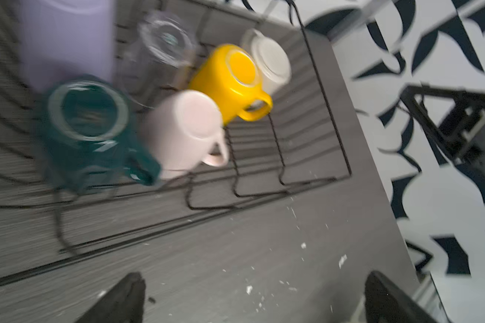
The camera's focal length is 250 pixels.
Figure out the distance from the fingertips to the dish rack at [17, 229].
27.7 centimeters
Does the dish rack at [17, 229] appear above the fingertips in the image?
yes
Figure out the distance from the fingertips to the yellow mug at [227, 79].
25.1 centimeters
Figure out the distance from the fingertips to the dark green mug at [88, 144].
15.9 centimeters
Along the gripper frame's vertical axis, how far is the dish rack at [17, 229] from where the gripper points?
9.0 centimeters down
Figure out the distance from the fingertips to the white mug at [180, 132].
17.4 centimeters
